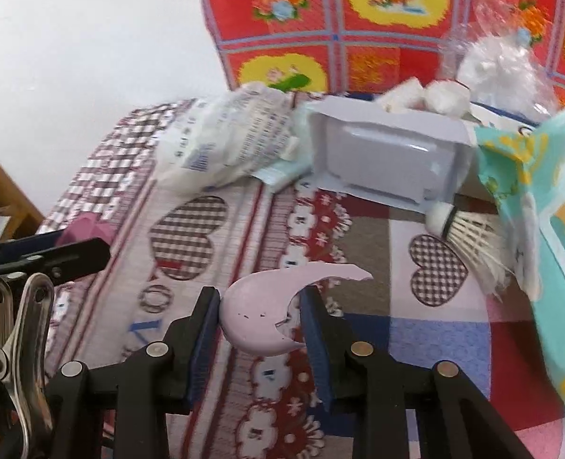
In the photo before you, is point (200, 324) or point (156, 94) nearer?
point (200, 324)

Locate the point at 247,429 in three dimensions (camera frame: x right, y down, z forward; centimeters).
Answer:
(-1.8, 11.7, 14.0)

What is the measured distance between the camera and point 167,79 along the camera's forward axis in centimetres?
35.8

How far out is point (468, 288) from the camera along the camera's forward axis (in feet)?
0.56

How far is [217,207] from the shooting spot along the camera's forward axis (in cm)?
24.6

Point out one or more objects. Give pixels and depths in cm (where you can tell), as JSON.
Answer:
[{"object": "shuttlecock", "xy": [468, 233], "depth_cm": 16.8}, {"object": "teal wipes pack", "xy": [563, 252]}]

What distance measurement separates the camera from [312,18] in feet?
0.84

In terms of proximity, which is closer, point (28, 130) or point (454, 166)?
point (454, 166)

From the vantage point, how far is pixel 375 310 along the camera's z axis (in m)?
0.18

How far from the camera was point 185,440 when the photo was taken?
0.14 meters

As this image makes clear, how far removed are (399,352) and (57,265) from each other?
19.1cm

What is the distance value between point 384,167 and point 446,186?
0.05 meters

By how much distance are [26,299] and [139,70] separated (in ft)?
1.32

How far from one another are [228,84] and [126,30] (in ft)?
0.57

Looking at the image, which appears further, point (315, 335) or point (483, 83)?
point (483, 83)

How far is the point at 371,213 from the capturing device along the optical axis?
221 mm

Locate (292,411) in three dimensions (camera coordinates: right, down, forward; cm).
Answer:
(0.7, 10.5, 14.5)

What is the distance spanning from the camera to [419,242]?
0.653 feet
